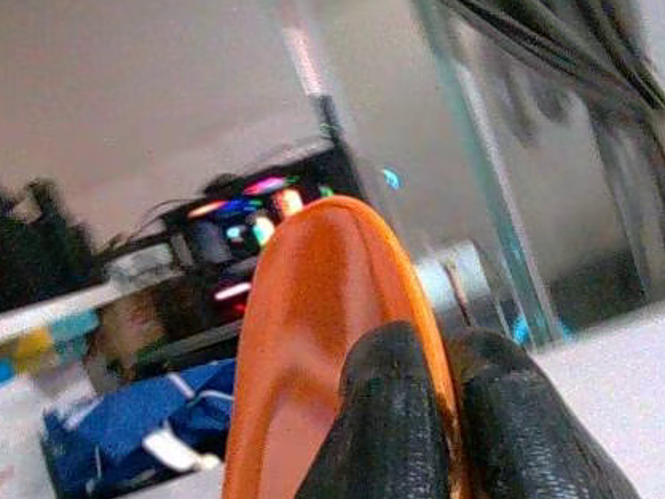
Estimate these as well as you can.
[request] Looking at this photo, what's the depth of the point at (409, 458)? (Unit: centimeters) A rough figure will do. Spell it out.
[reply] six centimetres
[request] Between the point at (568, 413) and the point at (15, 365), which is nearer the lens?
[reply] the point at (568, 413)
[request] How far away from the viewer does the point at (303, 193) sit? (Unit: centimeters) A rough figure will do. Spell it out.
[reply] one hundred thirty-six centimetres
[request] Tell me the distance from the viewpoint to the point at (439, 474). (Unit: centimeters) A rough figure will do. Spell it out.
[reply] six centimetres
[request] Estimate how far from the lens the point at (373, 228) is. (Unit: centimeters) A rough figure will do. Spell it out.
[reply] thirteen centimetres
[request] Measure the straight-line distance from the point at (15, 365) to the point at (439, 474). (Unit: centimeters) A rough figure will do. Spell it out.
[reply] one hundred thirteen centimetres
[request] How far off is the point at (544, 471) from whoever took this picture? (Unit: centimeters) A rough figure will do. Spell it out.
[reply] six centimetres
